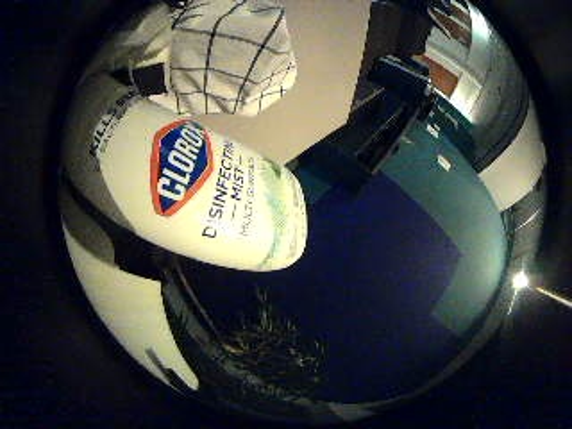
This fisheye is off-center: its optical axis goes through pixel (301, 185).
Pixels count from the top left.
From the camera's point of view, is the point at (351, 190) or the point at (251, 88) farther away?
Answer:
The point at (351, 190).
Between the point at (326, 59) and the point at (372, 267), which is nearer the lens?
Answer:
The point at (326, 59).
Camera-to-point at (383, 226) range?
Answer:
47.7 inches.
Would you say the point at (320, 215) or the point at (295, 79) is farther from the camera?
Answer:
The point at (320, 215).
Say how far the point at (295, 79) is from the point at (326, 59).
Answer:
5.2 inches.
